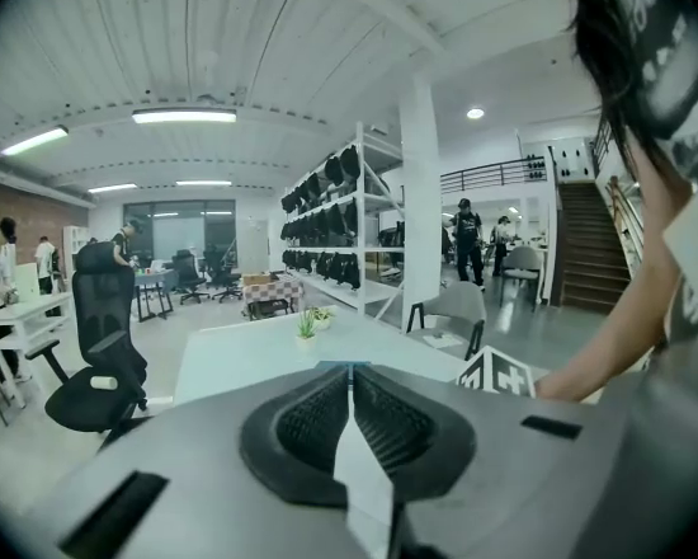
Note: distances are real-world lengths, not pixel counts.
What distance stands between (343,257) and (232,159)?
11.840 feet

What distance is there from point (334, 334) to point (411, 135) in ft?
5.590

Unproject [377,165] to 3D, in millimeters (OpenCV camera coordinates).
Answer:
(290, -1137, 1720)

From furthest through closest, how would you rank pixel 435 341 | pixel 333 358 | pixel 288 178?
pixel 288 178
pixel 435 341
pixel 333 358

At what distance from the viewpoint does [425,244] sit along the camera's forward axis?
4.966 ft

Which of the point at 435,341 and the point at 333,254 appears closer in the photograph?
the point at 435,341

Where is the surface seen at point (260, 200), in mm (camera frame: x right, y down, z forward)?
(-2433, -2167, 4720)

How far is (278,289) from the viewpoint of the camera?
2.067m

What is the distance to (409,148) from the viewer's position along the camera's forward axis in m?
1.403

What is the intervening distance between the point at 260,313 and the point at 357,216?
1715mm

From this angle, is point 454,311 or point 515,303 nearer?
point 454,311

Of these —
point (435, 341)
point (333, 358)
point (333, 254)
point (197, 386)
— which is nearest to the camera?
point (197, 386)

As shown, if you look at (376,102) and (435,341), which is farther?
(376,102)

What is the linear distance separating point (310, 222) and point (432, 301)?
1.428m

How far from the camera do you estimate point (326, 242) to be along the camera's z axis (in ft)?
7.012

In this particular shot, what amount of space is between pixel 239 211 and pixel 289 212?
2.876 m

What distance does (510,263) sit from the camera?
6.335 feet

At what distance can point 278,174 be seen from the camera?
165.04 inches

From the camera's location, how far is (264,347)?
54.5cm

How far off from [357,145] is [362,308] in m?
1.280

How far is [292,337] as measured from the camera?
62.0 centimetres

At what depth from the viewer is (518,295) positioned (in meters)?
2.506

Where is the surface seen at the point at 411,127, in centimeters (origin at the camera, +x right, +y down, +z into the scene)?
(55.1, -130.8, 133.3)
